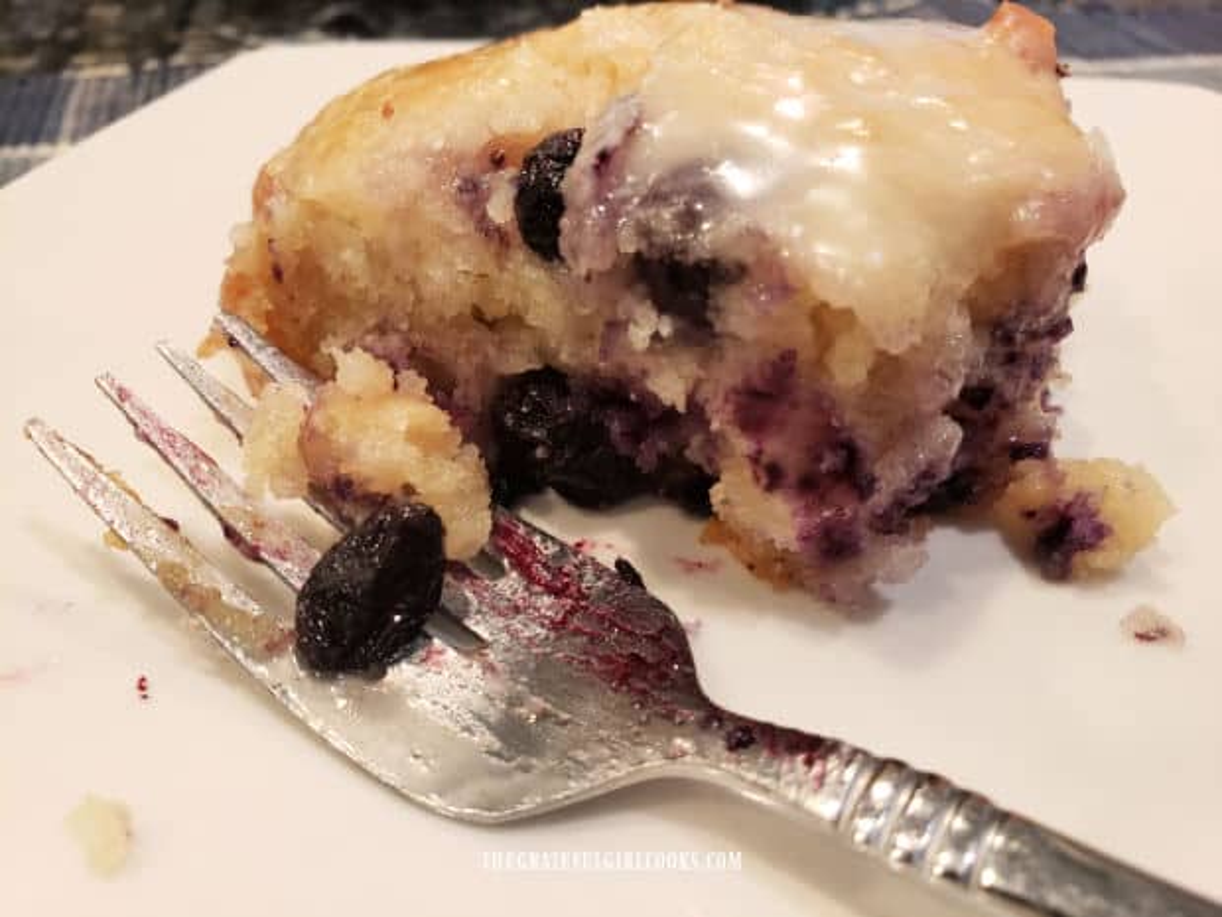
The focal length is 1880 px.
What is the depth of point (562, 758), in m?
0.145
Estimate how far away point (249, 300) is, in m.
0.183
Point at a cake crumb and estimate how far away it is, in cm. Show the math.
Location: (1081, 513)
Edges: (994, 515), (1173, 511)
Apparent size = sqrt((1173 - 994)**2 + (515 - 511)**2) = 179 px
True size ~ 1.6 cm
Depth = focal length * true size / apparent size = 1880 * 1.6 / 179 = 16.8 cm
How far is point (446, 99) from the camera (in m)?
0.171
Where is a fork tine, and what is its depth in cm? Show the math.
Location: (316, 501)
Edges: (166, 344), (474, 647)
Apparent size = sqrt((474 - 166)**2 + (647 - 344)**2) = 432 px
True size ~ 4.0 cm
Depth = focal length * true size / apparent size = 1880 * 4.0 / 432 = 17.4 cm
